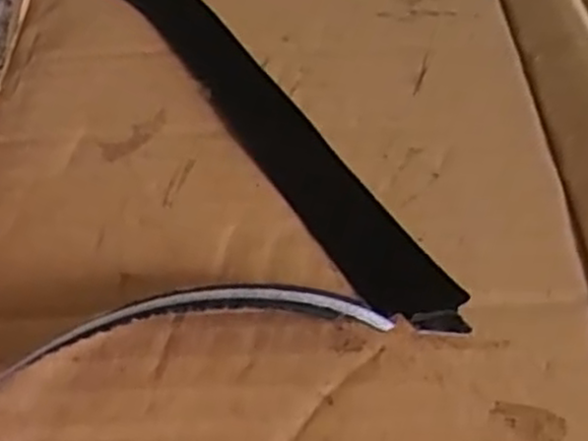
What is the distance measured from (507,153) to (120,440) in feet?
0.407

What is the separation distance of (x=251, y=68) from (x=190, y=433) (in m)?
0.119

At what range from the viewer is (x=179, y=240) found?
18.5 centimetres

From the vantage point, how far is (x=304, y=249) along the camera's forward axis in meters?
0.183

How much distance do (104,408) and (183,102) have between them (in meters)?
0.099

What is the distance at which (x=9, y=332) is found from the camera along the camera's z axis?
0.168m

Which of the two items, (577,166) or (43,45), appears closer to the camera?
(577,166)

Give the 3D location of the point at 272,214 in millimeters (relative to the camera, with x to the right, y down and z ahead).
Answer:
(-5, -2, 190)

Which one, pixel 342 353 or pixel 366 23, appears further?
pixel 366 23

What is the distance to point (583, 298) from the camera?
0.173 meters

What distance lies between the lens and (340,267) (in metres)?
0.176

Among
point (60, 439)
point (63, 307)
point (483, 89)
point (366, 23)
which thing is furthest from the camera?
point (366, 23)

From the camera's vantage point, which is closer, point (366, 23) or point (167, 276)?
point (167, 276)

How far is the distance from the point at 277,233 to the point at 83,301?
0.048 m

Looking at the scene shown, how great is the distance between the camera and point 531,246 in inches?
7.15

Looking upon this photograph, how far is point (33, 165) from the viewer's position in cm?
20.6

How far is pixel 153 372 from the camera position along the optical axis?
0.523ft

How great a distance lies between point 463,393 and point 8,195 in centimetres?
12.5

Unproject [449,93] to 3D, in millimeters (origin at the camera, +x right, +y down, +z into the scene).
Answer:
(46, -37, 226)

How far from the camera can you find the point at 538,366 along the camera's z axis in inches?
6.26

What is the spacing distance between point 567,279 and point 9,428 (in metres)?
0.127

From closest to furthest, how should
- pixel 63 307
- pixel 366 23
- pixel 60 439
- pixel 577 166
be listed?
pixel 60 439
pixel 63 307
pixel 577 166
pixel 366 23

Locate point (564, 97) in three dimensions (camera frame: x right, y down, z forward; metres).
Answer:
(0.077, -0.035, 0.219)
